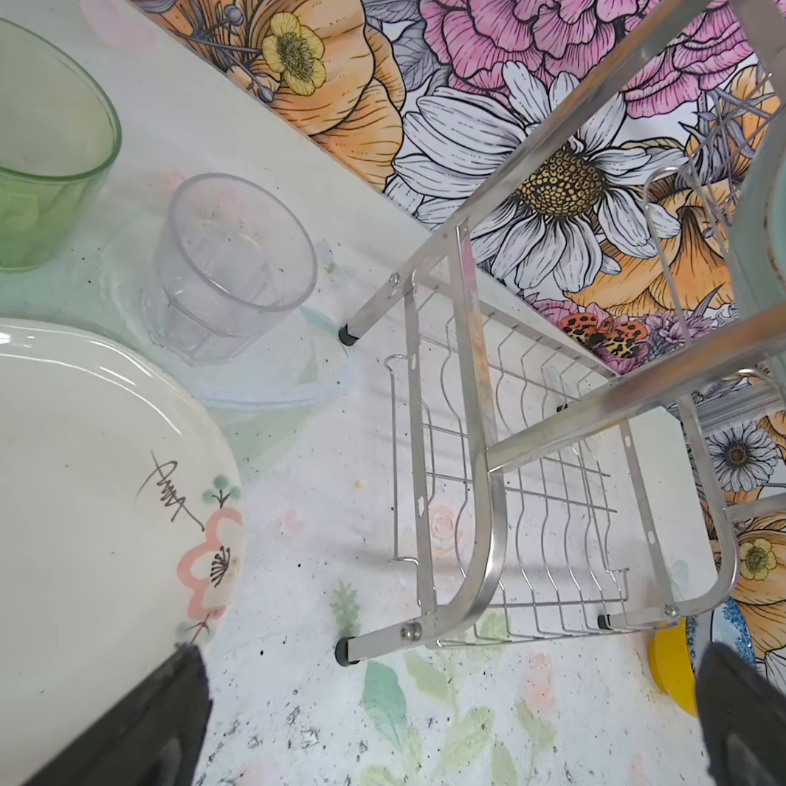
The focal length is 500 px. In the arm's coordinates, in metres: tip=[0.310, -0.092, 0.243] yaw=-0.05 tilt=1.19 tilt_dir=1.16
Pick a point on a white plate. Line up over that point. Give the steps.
White plate: pixel (3, 491)
Going straight down, the gripper lands at: (123, 725)
Offset right in the image ≈ -0.080 m
Offset up in the image ≈ 0.086 m
Image right, in the arm's axes = (cos(yaw), sin(yaw)) = (cos(-0.05), sin(-0.05)) = (0.999, -0.050)
Image up, in the arm's axes = (-sin(yaw), cos(yaw)) = (0.050, 0.999)
Move = offset right × image right + offset up × image up = -0.080 × (0.999, -0.050) + 0.086 × (0.050, 0.999) = (-0.076, 0.090) m
Goal = tip + move = (0.310, -0.092) + (-0.076, 0.090) = (0.234, -0.002) m
Length of the move = √((-0.076)² + 0.090²) = 0.118 m
Lined up before the move (within 0.02 m)? 0.118 ≥ 0.02, so no
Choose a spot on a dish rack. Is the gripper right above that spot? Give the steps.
Dish rack: pixel (549, 444)
Going straight down, the gripper lands at: (123, 725)
Offset right in the image ≈ 0.096 m
Offset up in the image ≈ 0.098 m
Image right, in the arm's axes = (cos(yaw), sin(yaw)) = (cos(-0.05), sin(-0.05)) = (0.999, -0.050)
Image up, in the arm's axes = (-sin(yaw), cos(yaw)) = (0.050, 0.999)
Move = offset right × image right + offset up × image up = 0.096 × (0.999, -0.050) + 0.098 × (0.050, 0.999) = (0.101, 0.093) m
Goal = tip + move = (0.310, -0.092) + (0.101, 0.093) = (0.411, 0.001) m
Length of the move = √(0.101² + 0.093²) = 0.137 m
Lined up (within 0.02 m)? 0.137 ≥ 0.02, so no
